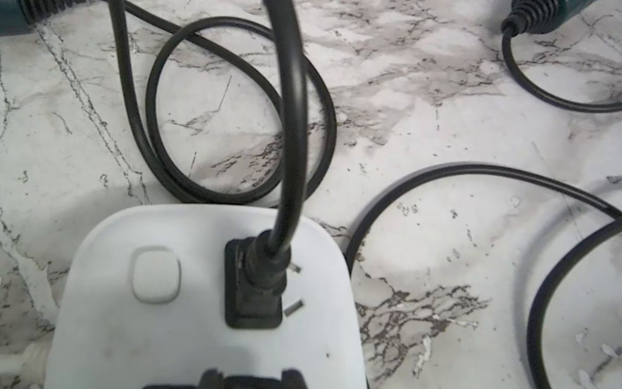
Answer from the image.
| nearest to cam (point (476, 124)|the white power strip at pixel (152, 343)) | The white power strip at pixel (152, 343) |
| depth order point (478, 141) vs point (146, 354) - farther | Point (478, 141) |
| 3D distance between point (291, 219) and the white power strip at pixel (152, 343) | 1.9 in |
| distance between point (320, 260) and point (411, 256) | 2.8 in |
